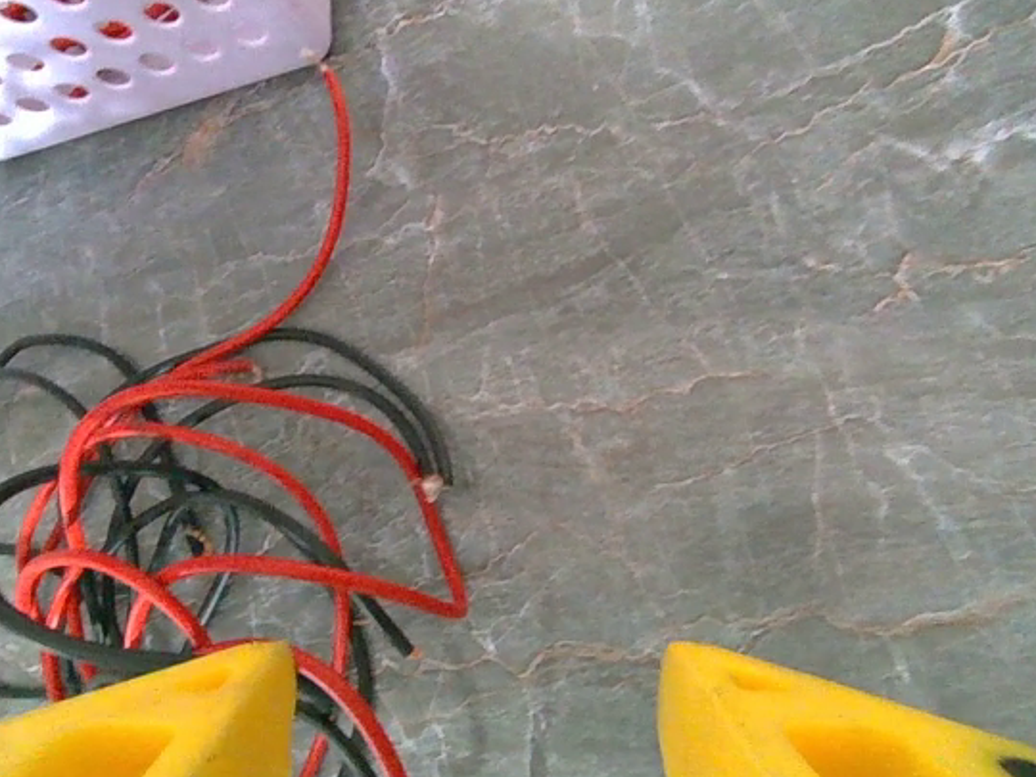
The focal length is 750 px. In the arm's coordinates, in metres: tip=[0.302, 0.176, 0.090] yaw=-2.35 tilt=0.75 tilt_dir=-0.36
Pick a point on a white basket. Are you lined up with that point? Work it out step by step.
White basket: at (202, 20)
Where the gripper would land if lowered vertically: (600, 628)
Offset right in the image ≈ -0.086 m
Offset up in the image ≈ 0.147 m
Image right, in the arm's axes = (cos(yaw), sin(yaw)) = (cos(-2.35), sin(-2.35)) = (-0.703, -0.711)
Image up, in the arm's axes = (-sin(yaw), cos(yaw)) = (0.711, -0.703)
Move = offset right × image right + offset up × image up = -0.086 × (-0.703, -0.711) + 0.147 × (0.711, -0.703) = (0.165, -0.042) m
Goal = tip + move = (0.302, 0.176) + (0.165, -0.042) = (0.467, 0.134) m
Distance to move = √(0.165² + (-0.042)²) = 0.170 m
Lined up (within 0.02 m)? 0.170 ≥ 0.02, so no
